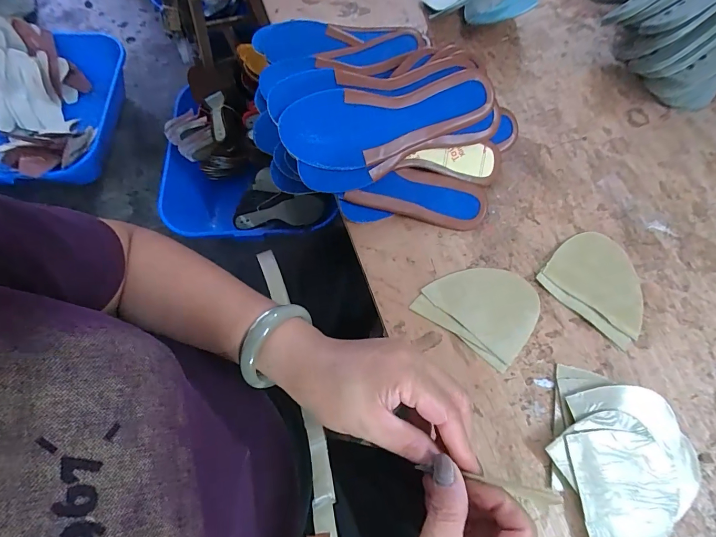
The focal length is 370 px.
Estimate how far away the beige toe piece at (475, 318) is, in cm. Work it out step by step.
Opposite edges: (427, 284), (522, 350)
Actual size ≈ 11.4 cm
Apparent size = √((522 − 427)² + (350 − 284)²) = 116 px
Depth = focal length × actual size / apparent size = 370 × 11.4 / 116 = 36.4 cm
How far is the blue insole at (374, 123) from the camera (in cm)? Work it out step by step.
Opposite edges: (278, 129), (493, 98)
Actual size ≈ 21.4 cm
Apparent size = √((493 − 278)² + (129 − 98)²) = 217 px
Depth = focal length × actual size / apparent size = 370 × 21.4 / 217 = 36.5 cm
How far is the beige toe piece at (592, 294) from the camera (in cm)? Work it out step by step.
Opposite edges: (547, 262), (640, 334)
Actual size ≈ 12.0 cm
Apparent size = √((640 − 547)² + (334 − 262)²) = 118 px
Depth = focal length × actual size / apparent size = 370 × 12.0 / 118 = 37.6 cm
